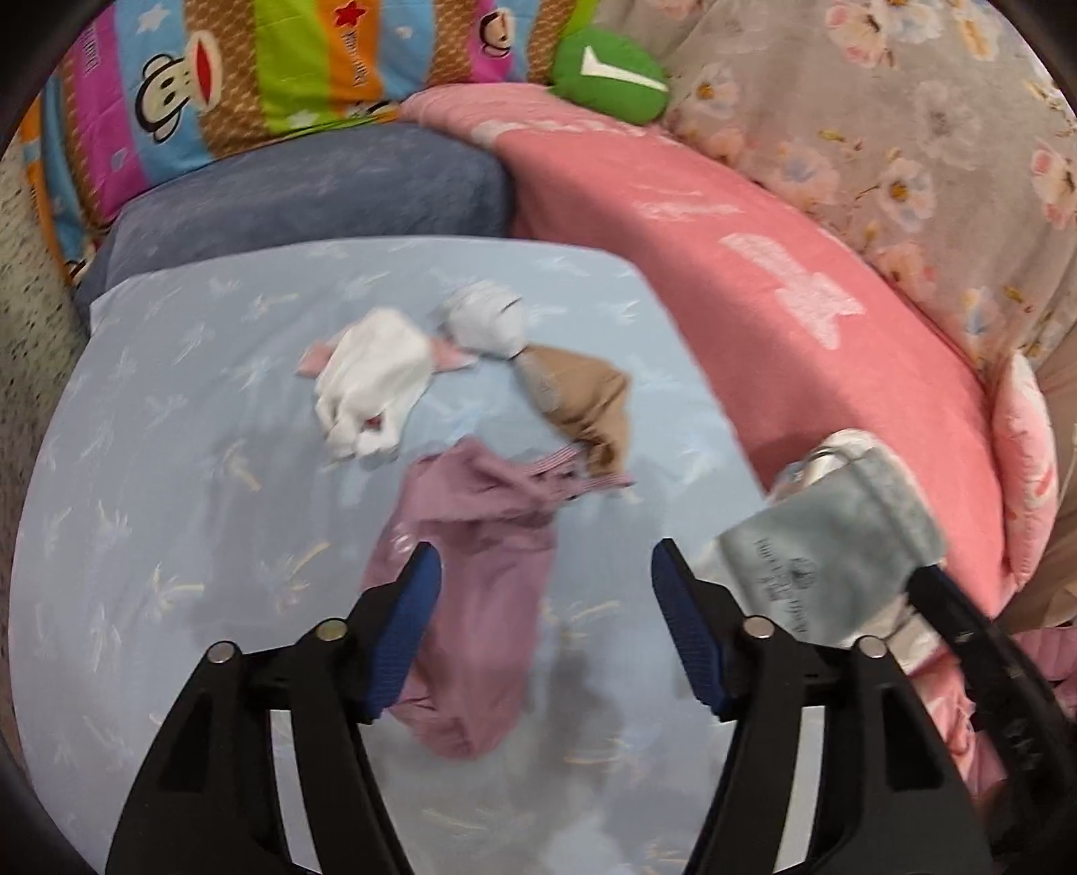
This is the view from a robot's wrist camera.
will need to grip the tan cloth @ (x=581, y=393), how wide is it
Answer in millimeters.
Roughly 61 mm.

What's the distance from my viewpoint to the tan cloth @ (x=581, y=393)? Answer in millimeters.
I'd estimate 276 mm.

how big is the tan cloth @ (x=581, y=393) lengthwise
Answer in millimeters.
I'd guess 90 mm.

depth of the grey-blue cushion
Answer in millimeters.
509 mm, roughly.

